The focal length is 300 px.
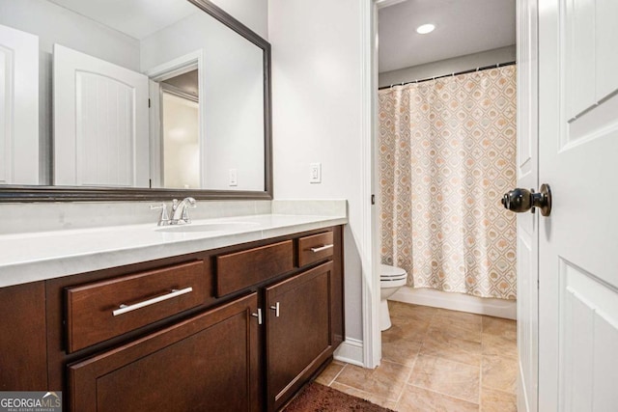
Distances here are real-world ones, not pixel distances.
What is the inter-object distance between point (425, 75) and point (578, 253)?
9.38 ft

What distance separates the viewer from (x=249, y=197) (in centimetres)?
184

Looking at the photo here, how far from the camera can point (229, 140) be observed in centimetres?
175

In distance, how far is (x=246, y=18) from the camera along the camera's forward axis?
1849 mm

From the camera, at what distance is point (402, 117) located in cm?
274

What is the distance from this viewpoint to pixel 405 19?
87.4 inches

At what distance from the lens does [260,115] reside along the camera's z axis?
194 cm

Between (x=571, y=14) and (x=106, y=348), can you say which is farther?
(x=106, y=348)

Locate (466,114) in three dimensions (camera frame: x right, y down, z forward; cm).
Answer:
(130, -75, 248)

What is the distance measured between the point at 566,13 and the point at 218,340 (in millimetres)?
1096

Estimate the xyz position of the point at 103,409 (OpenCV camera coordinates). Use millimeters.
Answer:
(-446, 443, 656)

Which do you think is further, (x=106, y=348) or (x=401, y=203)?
(x=401, y=203)

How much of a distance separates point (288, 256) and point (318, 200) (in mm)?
638

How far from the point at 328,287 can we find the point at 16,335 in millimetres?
1229

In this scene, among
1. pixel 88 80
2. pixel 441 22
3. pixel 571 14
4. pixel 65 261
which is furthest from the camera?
pixel 441 22

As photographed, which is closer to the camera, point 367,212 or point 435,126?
point 367,212

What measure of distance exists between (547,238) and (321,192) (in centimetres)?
129

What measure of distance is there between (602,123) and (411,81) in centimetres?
283

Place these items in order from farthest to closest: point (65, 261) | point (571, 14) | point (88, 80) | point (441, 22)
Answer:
point (441, 22), point (88, 80), point (65, 261), point (571, 14)

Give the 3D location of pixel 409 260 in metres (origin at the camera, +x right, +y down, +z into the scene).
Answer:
(0.92, 0.49, 2.75)

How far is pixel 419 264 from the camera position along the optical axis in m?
2.69

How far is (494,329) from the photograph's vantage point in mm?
2178

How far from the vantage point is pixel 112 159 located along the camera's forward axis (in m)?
1.20
